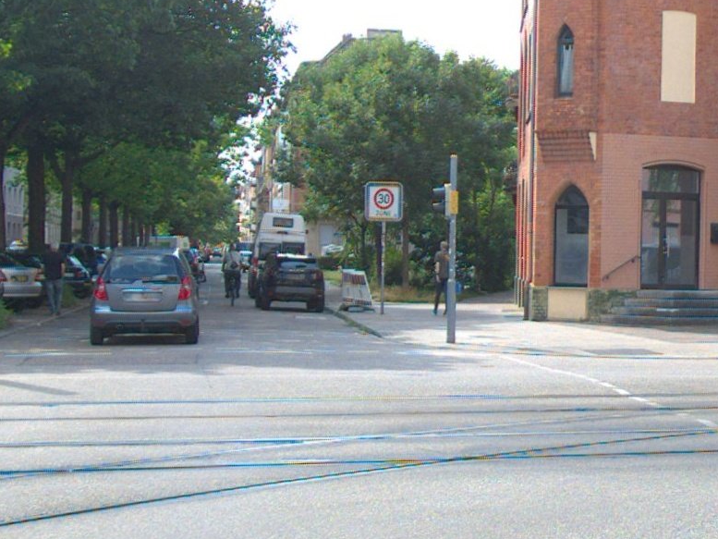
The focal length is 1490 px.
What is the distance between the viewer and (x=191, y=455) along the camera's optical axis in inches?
457

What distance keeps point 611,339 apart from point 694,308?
5564mm

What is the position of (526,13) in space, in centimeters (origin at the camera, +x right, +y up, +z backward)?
(488, 715, -4330)

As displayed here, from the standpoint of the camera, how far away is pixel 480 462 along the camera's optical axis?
36.4 ft

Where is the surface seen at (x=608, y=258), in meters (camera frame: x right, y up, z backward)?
(5.74, 0.24, -34.15)

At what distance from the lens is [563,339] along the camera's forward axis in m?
28.8

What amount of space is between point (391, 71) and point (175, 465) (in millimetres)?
45844

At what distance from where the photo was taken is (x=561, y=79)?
114 ft

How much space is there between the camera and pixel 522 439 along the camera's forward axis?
496 inches

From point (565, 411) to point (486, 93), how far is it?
50522 mm

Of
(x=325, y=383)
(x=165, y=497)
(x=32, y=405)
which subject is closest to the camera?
(x=165, y=497)

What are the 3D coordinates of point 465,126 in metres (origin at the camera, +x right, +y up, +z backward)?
(3.98, 5.11, -55.81)

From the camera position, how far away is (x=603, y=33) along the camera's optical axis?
34.1 metres

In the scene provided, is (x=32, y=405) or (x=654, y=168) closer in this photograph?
(x=32, y=405)

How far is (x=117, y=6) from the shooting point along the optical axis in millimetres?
32210

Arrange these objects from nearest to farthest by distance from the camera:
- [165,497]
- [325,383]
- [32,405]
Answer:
1. [165,497]
2. [32,405]
3. [325,383]

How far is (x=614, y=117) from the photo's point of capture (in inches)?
1344

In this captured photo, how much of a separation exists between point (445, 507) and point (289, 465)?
218 cm

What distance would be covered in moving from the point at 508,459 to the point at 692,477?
150cm

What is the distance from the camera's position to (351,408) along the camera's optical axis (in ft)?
49.5

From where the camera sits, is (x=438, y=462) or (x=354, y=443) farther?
(x=354, y=443)

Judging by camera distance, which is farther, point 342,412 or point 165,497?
point 342,412

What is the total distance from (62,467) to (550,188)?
2534 centimetres
